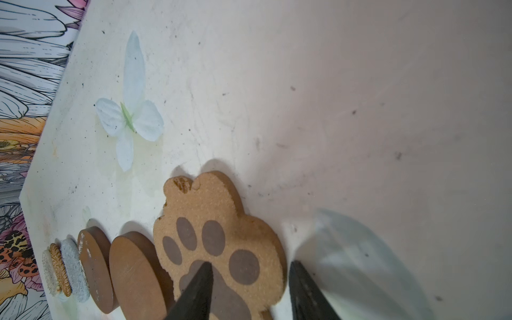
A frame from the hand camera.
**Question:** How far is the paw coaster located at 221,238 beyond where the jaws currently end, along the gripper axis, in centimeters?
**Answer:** Looks like 2.1 cm.

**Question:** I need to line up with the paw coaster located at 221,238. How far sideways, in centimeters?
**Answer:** From here, 1.7 cm to the left.

